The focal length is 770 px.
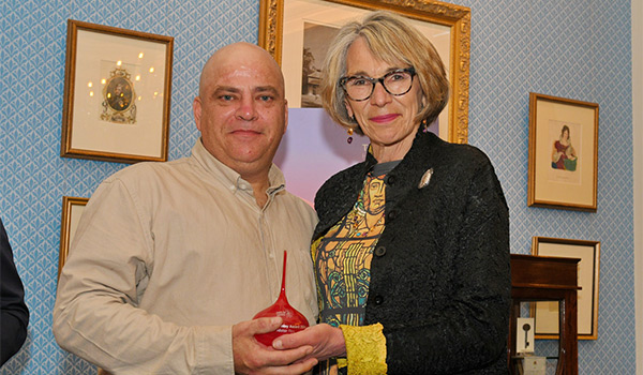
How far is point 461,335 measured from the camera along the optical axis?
6.24ft

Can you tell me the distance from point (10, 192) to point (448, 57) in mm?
2196

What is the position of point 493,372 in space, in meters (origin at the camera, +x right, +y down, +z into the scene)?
(0.45, 0.48, 2.00)

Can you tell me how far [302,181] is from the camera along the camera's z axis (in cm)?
305

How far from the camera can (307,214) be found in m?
2.54

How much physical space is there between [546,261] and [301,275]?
1643 millimetres

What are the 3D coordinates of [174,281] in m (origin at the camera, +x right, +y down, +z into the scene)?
(-0.40, 0.25, 2.07)

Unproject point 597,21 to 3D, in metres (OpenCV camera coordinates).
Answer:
(1.58, -0.95, 4.40)

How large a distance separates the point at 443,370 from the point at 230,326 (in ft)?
1.76

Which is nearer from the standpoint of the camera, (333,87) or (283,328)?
(283,328)

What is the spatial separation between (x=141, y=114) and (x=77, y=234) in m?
1.27

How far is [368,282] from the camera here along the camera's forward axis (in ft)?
6.91

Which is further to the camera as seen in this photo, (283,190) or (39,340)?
(39,340)

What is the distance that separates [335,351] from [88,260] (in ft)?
2.21

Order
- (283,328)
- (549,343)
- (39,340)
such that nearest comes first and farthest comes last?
(283,328) < (39,340) < (549,343)

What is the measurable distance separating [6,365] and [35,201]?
0.64m

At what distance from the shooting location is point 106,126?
317 centimetres

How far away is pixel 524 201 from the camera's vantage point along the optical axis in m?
4.08

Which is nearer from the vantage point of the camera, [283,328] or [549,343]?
[283,328]

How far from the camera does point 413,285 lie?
2004 millimetres

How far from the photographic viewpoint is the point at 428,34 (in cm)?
392

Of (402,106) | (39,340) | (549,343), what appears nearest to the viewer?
(402,106)

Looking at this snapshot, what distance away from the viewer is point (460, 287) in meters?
1.97
